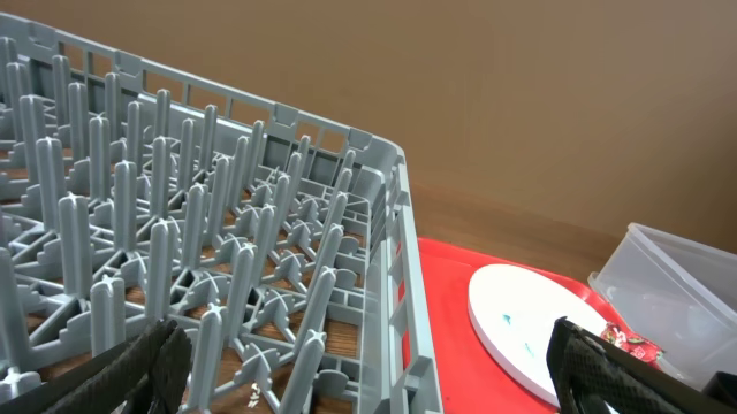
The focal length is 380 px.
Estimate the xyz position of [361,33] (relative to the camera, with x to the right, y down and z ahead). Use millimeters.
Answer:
(-12, -245, 524)

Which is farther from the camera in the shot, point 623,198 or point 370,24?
point 623,198

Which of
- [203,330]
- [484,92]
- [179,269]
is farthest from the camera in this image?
[484,92]

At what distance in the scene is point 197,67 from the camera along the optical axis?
1.758 ft

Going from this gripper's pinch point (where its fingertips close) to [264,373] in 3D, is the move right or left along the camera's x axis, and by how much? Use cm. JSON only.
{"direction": "left", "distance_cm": 6.6}

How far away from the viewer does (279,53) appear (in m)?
0.53

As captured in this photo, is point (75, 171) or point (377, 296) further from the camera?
point (75, 171)

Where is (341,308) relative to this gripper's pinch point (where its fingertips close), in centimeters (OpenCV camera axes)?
(-2.3, 5.2, 22.4)

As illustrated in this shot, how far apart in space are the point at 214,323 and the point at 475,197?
1.851ft

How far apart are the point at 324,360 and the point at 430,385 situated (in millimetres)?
111

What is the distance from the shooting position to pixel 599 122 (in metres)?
0.61

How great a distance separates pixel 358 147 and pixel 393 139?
158 millimetres

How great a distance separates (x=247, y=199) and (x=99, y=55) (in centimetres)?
22.8

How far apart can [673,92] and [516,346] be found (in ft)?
1.72

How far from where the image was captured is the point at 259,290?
0.998 ft

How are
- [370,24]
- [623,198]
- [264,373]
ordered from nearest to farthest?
[264,373], [370,24], [623,198]

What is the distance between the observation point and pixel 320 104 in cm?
57.3

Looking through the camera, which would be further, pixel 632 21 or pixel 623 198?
pixel 623 198

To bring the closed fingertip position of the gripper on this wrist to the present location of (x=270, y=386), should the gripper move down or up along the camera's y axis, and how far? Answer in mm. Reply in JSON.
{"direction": "down", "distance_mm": 80}

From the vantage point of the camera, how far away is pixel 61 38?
1.325 feet

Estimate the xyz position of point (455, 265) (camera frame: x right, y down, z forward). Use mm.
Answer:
(106, 70, 459)

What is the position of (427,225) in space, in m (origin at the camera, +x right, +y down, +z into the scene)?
(0.082, 0.025, 0.527)

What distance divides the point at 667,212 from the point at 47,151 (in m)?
0.92

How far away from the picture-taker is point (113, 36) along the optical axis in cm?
50.7

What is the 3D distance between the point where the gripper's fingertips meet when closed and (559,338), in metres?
0.05

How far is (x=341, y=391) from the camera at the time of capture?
253 mm

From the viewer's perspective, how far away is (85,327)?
223mm
